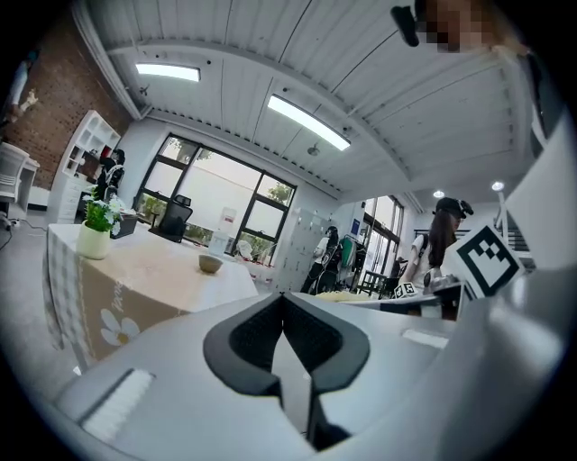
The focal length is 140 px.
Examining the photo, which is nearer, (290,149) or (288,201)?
(290,149)

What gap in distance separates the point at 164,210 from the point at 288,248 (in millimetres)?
2824

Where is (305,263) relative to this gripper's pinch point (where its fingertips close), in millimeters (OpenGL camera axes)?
(423, -703, -2697)

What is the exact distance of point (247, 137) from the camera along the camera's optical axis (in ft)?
8.595

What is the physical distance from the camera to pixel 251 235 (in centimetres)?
314.6

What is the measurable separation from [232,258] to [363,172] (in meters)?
3.299

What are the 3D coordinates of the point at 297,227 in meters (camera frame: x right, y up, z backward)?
(0.248, 0.010, -2.742)

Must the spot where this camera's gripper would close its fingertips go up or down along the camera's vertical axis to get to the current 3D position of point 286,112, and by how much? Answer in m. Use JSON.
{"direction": "up", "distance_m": 1.488}

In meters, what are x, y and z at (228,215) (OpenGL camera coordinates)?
(-1.054, 0.229, -2.436)

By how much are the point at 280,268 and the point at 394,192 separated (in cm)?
270.9

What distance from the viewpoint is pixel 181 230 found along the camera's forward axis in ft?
6.624

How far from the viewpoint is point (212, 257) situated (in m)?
0.601

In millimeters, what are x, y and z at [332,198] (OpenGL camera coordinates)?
(1325, 823, -3637)

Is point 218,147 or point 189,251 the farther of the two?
point 218,147

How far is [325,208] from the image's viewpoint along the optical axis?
3538 millimetres

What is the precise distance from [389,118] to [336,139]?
0.792 meters

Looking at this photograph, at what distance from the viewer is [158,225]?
1972mm

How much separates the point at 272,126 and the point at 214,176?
67.81 inches

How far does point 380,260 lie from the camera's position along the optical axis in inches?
192.04

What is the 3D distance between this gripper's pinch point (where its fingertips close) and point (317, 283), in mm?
2270

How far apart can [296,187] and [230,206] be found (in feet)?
5.777

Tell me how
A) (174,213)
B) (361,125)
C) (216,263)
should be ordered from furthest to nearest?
(174,213) > (361,125) > (216,263)

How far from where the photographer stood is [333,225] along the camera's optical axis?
3.097m

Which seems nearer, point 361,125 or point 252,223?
point 361,125

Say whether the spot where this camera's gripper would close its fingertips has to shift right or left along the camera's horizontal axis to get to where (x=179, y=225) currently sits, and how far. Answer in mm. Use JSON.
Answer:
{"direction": "left", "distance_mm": 1893}

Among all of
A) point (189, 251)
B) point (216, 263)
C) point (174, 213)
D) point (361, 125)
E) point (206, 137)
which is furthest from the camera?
point (206, 137)

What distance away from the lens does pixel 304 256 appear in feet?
9.180
